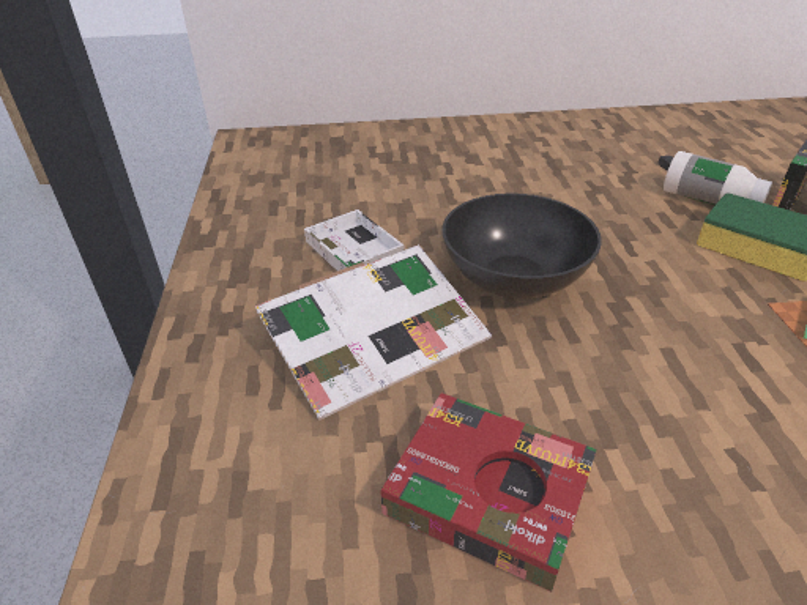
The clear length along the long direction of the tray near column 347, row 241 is 0.08m.
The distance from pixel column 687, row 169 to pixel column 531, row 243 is 0.21m.
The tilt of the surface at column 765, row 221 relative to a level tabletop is 0 deg.
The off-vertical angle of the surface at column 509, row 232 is 43 deg.
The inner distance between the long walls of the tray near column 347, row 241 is 0.06m.
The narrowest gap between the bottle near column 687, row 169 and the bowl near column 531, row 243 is 0.17m.
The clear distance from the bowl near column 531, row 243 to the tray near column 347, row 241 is 0.05m.
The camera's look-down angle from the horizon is 39 deg.
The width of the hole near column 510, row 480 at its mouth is 0.04m.
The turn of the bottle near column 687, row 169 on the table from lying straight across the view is 38 deg.
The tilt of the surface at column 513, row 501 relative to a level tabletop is 0 deg.
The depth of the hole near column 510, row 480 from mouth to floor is 0.01m.
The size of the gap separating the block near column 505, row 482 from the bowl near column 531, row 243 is 0.12m.
